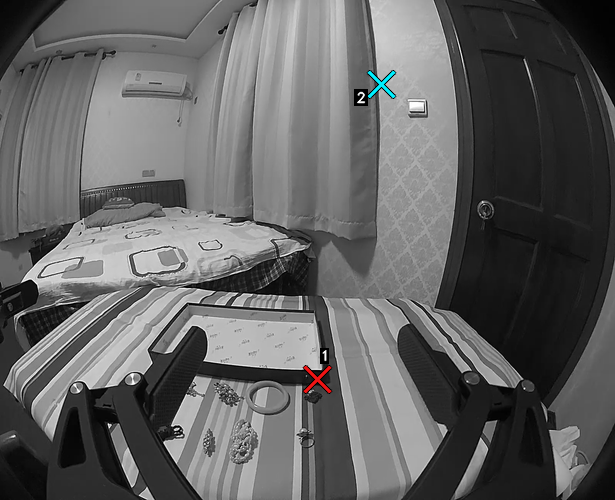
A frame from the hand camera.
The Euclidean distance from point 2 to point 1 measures 117.0cm.
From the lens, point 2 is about 80.9cm away.
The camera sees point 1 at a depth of 37.3cm.
